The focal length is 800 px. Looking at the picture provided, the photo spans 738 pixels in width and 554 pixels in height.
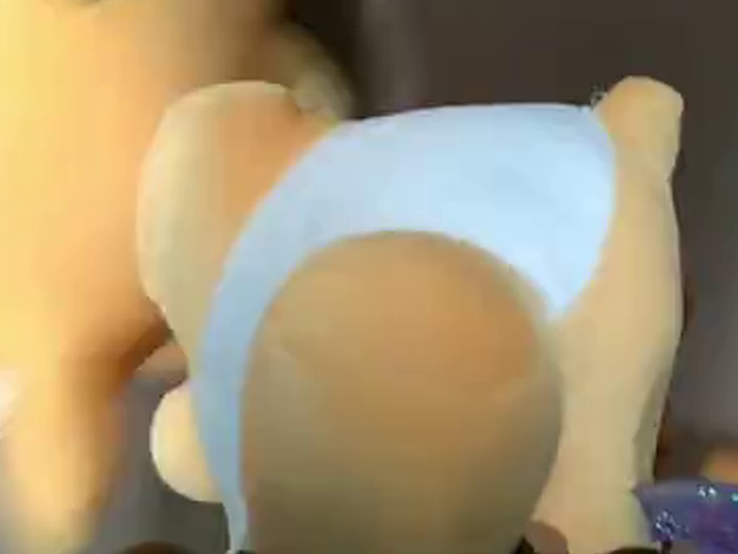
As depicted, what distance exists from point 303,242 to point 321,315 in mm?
30

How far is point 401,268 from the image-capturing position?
0.332ft

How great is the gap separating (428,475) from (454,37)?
221mm

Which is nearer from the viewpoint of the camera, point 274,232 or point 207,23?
point 274,232

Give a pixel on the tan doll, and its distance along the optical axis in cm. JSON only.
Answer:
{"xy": [420, 338], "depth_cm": 9.5}

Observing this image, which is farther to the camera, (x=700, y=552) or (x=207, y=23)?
(x=700, y=552)

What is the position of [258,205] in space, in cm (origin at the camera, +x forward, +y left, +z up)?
(13.7, 1.8, 1.2)

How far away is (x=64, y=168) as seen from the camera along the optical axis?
0.602 feet

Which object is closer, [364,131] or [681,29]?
[364,131]

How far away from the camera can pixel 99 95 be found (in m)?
0.18

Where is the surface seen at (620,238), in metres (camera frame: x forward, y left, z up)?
(0.131, -0.043, 0.007)

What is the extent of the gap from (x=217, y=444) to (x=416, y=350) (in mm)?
49

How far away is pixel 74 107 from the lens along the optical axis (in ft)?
0.59

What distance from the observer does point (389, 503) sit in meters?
0.09

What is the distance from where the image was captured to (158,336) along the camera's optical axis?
20.3cm

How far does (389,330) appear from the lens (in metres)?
0.10

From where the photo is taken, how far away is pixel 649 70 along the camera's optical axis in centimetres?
28.1

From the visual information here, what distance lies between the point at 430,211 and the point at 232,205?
35mm
